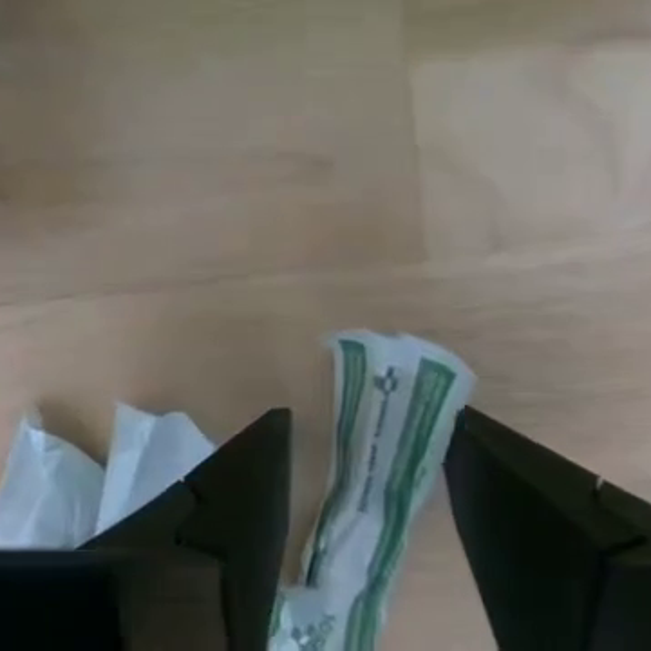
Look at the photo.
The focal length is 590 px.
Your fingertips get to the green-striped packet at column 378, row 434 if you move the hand 0.2 centimetres to the right, 0.1 centimetres down and 0.1 centimetres back.
